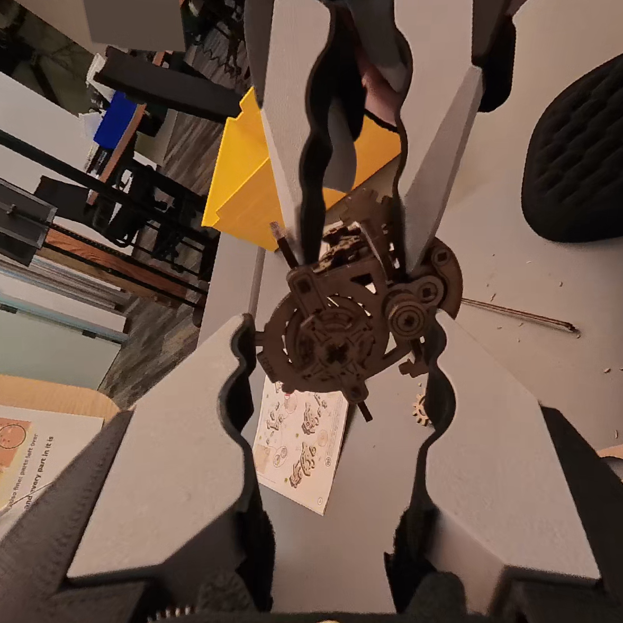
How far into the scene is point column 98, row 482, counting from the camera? Approx. 3.0 inches.
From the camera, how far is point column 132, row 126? Approx. 87.6 inches.
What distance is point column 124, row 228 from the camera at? Approx. 100.9 inches.
